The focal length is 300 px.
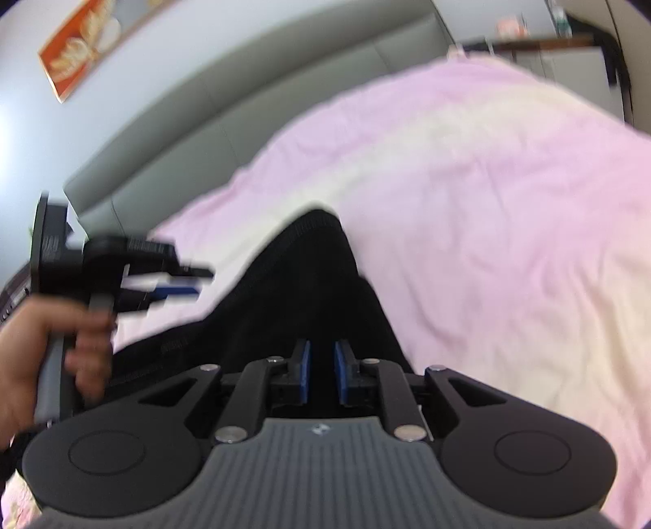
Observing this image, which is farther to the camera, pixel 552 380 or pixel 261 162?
pixel 261 162

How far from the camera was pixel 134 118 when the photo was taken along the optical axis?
3.419 feet

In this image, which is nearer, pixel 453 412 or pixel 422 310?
pixel 453 412

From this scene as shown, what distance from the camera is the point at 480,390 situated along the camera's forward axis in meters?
0.071

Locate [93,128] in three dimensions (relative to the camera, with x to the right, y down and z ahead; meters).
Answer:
(-1.112, -0.708, 1.035)

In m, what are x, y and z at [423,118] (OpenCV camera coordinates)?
(0.194, -0.291, 0.492)

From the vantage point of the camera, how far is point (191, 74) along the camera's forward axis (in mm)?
924

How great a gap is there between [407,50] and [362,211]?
2.844ft

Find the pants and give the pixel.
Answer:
(309, 285)

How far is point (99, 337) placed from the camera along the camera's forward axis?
0.198m

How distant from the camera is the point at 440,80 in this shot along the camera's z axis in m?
0.567

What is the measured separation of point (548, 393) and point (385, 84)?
780 mm

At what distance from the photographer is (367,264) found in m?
0.305

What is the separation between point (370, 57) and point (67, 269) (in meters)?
1.057

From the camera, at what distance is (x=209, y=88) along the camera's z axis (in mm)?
928

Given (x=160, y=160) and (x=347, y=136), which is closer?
(x=347, y=136)

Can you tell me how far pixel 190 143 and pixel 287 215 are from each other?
75.8cm

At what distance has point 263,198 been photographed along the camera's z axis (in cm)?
66.8
